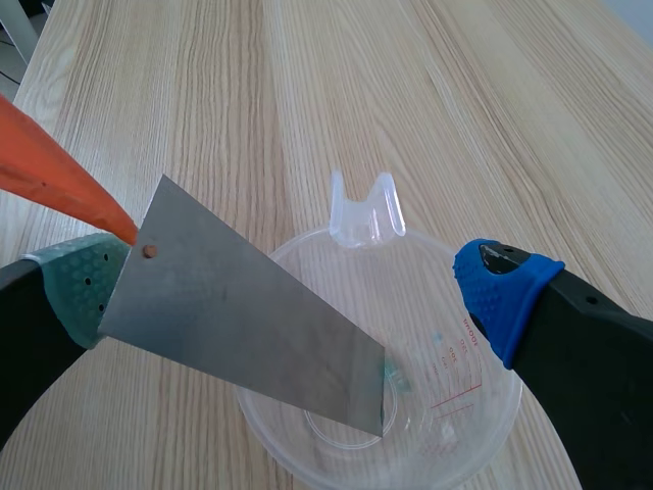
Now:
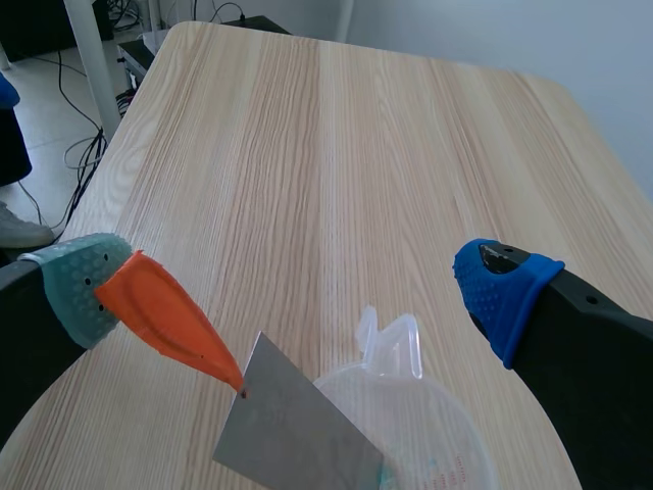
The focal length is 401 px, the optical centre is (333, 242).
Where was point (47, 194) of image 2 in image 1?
hidden
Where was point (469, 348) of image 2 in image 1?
[467, 224]
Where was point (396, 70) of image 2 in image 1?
out of view
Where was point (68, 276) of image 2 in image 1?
on the gripper
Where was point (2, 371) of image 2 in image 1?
on the gripper
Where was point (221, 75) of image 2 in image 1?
out of view
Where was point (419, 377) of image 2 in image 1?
[403, 232]
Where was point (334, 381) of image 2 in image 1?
[295, 252]
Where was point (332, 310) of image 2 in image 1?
[304, 209]
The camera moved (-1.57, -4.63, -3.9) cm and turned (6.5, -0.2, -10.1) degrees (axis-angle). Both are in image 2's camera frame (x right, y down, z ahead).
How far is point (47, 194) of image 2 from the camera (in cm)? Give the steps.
In image 1: hidden, so can't triangulate
Depth ≈ 127.9 cm
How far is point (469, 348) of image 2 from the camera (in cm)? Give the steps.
In image 1: (467, 224)
Lens distortion: small
Without the rotation = (467, 224) rotated by (-6.5, 0.2, 10.1) degrees = (466, 293)
Shift in y = 293 − 348 = -55 px
Pixels from centre = 293 − 242 = 51 px
Depth = (focal length × move down − pixels from centre × move ahead) / shift = (401 × (-4.63) − 51 × (-3.9)) / (-55) = (-1856.63 − (-198.9)) / (-55) = -1657.73 / (-55) = 30.1 cm
